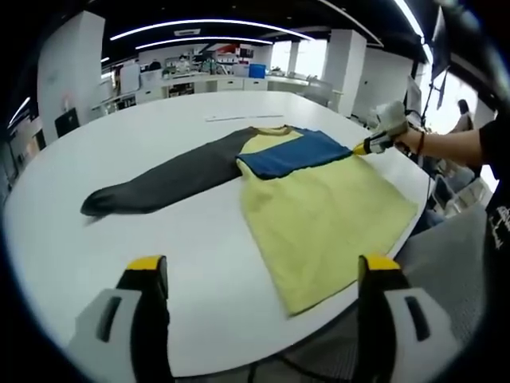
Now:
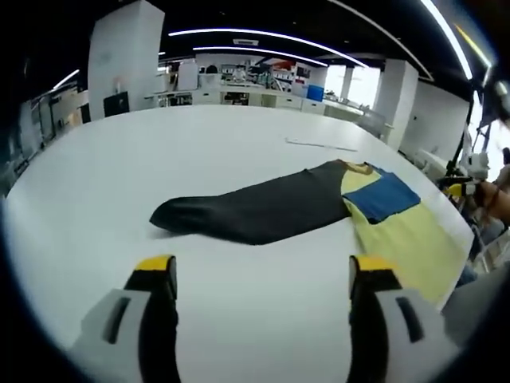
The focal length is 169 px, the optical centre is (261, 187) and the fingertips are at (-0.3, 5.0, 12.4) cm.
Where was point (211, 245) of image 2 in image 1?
[121, 220]
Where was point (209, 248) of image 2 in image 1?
[118, 222]
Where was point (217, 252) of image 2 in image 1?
[123, 224]
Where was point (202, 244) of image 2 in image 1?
[114, 221]
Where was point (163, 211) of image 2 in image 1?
[88, 203]
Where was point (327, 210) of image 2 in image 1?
[218, 172]
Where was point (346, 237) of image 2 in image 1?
[232, 195]
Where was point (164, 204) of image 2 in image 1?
[90, 196]
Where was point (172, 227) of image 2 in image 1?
[95, 213]
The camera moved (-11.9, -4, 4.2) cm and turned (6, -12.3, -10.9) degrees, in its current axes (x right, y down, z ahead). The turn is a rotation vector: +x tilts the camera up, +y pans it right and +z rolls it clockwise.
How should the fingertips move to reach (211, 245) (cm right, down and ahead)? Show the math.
Match in image 1: (121, 220)
Lens distortion: too large to triangulate
Depth by eye ~ 19.2 cm
Right of the camera ~ -6.1 cm
Down from the camera ~ 7.1 cm
Offset = (right, down, depth) - fingertips = (-6.1, 7.1, 19.2) - (-0.3, 5.0, 12.4) = (-5.8, 2.1, 6.8) cm
Between the fingers? no
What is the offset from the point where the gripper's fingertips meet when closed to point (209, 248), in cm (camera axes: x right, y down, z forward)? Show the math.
Match in image 1: (118, 222)
Lens distortion: too large to triangulate
Depth by eye ~ 18.9 cm
Right of the camera ~ -6.3 cm
Down from the camera ~ 7.5 cm
Offset = (right, down, depth) - fingertips = (-6.3, 7.5, 18.9) - (-0.3, 5.0, 12.4) = (-6.0, 2.5, 6.5) cm
Between the fingers? no
